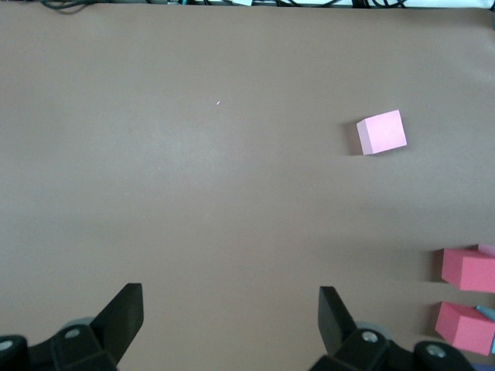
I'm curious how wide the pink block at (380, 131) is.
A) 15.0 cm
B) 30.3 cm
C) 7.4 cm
C) 7.4 cm
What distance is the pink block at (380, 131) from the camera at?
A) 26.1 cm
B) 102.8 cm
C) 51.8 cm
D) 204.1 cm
C) 51.8 cm
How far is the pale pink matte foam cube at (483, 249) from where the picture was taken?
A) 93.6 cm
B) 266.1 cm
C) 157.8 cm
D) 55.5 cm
D) 55.5 cm
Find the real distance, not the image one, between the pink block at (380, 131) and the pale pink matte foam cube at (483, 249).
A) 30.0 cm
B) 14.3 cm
A) 30.0 cm
